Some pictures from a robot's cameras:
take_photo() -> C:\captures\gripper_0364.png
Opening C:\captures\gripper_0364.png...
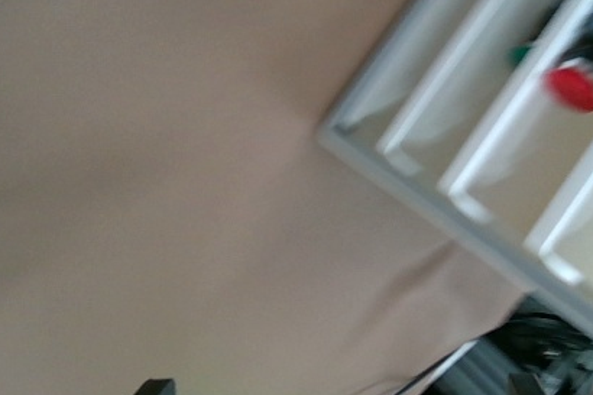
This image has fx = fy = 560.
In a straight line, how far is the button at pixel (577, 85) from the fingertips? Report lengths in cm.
Roughly 25.4 cm.
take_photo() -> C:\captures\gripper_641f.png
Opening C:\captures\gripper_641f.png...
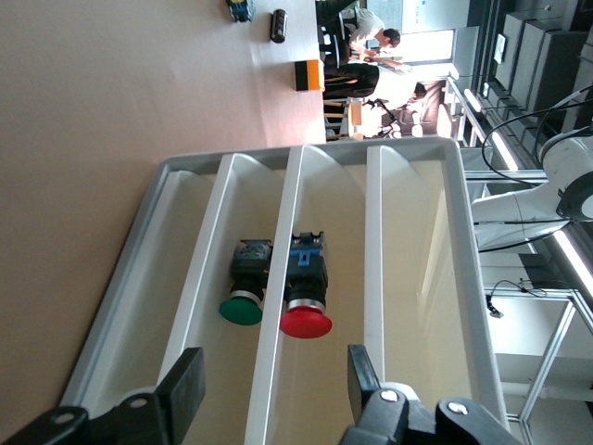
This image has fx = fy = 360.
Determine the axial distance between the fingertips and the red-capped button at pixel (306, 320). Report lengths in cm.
Roughly 8.1 cm.
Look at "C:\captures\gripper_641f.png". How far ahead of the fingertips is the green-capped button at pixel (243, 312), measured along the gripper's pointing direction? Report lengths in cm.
Roughly 14.9 cm.
